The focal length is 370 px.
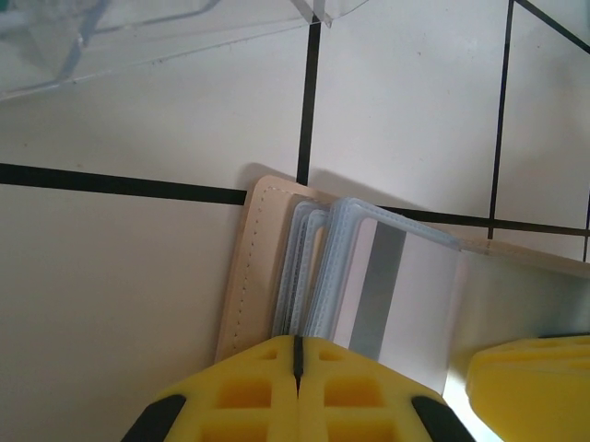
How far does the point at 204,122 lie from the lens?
0.297ft

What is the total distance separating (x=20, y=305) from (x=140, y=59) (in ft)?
0.191

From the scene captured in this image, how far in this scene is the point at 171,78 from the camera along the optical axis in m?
0.086

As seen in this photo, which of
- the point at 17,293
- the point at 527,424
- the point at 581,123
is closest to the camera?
the point at 17,293

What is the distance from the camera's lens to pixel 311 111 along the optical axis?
0.107 m

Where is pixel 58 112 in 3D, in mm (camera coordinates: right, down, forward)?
(-49, -23, 75)

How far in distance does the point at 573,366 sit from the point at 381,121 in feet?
0.298

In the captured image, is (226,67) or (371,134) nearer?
(226,67)

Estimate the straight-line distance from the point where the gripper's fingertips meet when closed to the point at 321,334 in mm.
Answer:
9

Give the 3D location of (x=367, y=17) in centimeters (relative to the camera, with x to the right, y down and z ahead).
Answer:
(2.4, -6.6, 11.5)

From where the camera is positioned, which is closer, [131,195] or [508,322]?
[131,195]

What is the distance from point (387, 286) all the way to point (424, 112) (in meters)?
0.066

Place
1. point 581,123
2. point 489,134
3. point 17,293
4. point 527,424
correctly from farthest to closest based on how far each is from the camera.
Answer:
1. point 581,123
2. point 489,134
3. point 527,424
4. point 17,293

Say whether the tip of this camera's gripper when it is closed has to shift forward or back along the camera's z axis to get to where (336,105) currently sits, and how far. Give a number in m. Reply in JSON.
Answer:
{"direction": "forward", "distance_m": 0.018}

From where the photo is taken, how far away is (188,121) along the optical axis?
8.8 cm

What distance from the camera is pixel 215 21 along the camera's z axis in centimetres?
9.0

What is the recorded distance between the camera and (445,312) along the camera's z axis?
0.129 meters

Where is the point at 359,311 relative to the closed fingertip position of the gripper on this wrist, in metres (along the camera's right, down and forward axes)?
(0.018, -0.009, 0.011)

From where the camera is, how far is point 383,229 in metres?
0.108

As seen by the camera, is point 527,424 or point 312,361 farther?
point 527,424

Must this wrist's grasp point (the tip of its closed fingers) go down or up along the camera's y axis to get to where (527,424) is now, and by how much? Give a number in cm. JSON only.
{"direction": "down", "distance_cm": 2.2}

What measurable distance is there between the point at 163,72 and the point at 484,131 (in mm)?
130

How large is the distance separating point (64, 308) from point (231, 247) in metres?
0.040

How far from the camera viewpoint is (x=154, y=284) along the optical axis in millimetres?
87

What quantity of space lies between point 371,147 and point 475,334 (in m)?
0.085

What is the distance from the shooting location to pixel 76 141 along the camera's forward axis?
7.7 cm

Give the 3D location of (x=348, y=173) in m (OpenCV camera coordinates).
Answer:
(0.018, -0.016, 0.115)
